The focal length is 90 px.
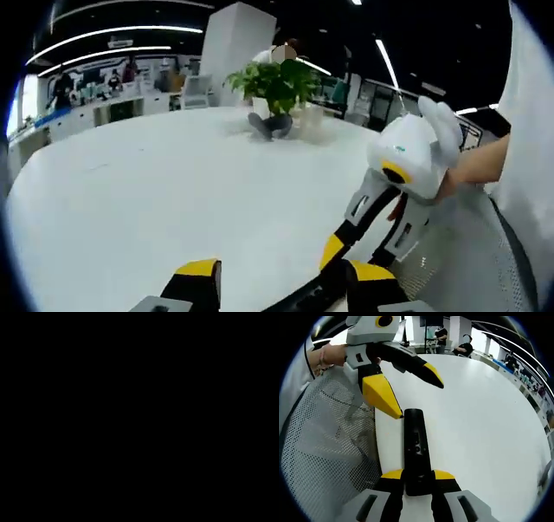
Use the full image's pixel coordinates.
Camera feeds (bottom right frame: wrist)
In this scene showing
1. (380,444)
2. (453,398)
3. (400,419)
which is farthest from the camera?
(453,398)

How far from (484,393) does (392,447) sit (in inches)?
13.29

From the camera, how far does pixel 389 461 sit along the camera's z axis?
134mm

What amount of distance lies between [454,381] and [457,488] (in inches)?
12.63

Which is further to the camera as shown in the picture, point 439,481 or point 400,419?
point 400,419

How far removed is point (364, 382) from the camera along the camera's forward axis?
0.204ft

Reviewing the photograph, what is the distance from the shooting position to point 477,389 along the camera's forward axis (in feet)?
0.83

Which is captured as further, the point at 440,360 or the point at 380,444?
the point at 440,360

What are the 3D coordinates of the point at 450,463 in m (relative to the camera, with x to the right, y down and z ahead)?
(0.053, 0.060, 0.130)

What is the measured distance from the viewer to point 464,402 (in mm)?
209

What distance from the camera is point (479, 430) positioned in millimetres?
161

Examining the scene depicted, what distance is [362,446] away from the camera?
170 millimetres

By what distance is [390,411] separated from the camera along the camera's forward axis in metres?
0.08

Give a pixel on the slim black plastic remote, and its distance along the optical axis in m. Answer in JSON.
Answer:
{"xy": [415, 448], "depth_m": 0.124}

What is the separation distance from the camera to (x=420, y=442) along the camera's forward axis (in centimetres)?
12.9

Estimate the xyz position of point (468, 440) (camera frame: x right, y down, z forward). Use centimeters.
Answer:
(9.7, 2.7, 15.0)

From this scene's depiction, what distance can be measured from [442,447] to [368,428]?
172 mm

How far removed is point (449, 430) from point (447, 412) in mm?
47
